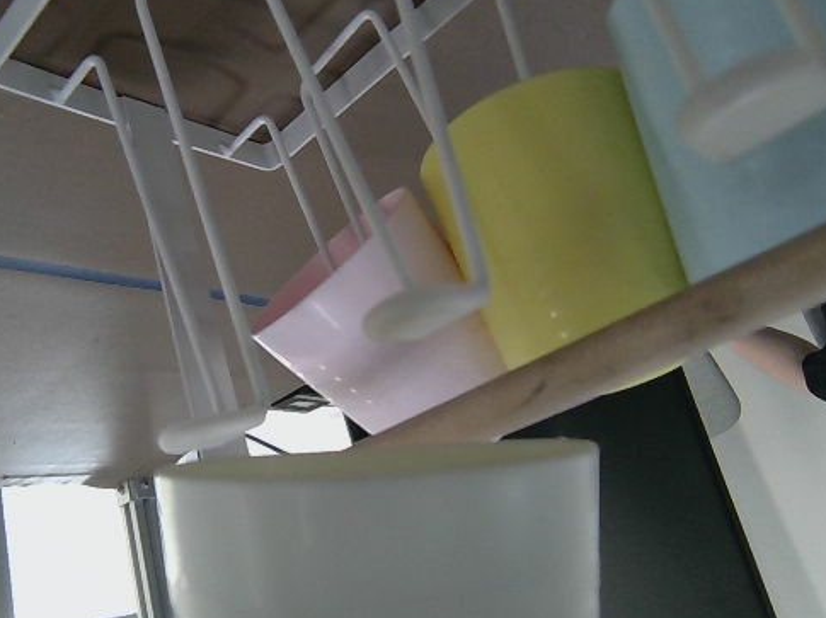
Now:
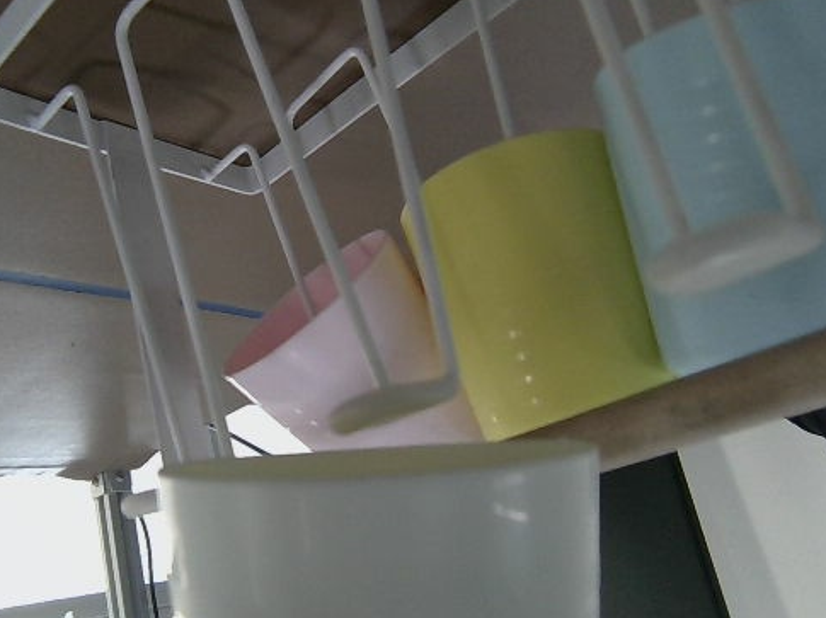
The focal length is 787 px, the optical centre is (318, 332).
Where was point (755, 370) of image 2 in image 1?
[786, 256]
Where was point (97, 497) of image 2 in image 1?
[123, 506]
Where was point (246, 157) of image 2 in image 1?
[264, 131]
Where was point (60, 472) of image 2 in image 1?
[86, 480]
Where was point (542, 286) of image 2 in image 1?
[565, 220]
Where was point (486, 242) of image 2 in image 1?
[507, 182]
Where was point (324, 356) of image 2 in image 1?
[350, 305]
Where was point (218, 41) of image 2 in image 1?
[234, 10]
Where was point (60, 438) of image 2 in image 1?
[85, 443]
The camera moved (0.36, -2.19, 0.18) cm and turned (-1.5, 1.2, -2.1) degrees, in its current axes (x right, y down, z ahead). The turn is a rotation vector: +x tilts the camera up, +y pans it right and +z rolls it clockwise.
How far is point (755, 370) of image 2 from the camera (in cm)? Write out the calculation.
Same point in image 1: (786, 256)
Lens distortion: small
Corrected for the turn = (786, 256) rotated by (1.5, -1.2, 2.1) degrees = (768, 253)
Parallax in y = 253 - 370 = -117 px
Pixels from centre = 253 - 332 = -79 px
Depth = (focal length * move down - pixels from centre * move ahead) / parallax = (787 * (-2.19) - (-79) * 0.18) / (-117) = (-1723.53 - (-14.22)) / (-117) = -1709.31 / (-117) = 14.6 cm
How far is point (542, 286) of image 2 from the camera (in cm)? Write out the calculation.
Same point in image 1: (565, 220)
Lens distortion: small
Corrected for the turn = (565, 220) rotated by (1.5, -1.2, 2.1) degrees = (552, 209)
Parallax in y = 209 - 286 = -77 px
Pixels from centre = 209 - 332 = -123 px
Depth = (focal length * move down - pixels from centre * move ahead) / parallax = (787 * (-2.19) - (-123) * 0.18) / (-77) = (-1723.53 - (-22.14)) / (-77) = -1701.39 / (-77) = 22.1 cm
